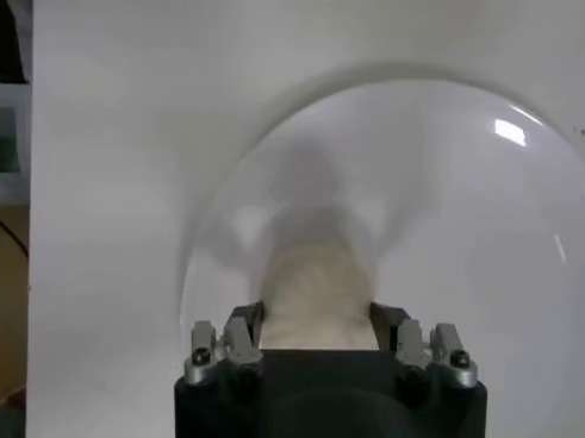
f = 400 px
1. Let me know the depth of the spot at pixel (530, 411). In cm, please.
28.3 centimeters
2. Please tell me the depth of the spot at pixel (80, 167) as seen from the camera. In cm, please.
26.2 centimeters
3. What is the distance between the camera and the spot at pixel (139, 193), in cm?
26.5 centimeters
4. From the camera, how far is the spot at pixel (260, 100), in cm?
27.6 centimeters
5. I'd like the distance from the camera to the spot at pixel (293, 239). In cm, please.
26.6 centimeters
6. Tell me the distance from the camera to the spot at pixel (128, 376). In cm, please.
25.7 centimeters
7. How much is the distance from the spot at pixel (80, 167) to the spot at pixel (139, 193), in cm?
4.2 centimeters
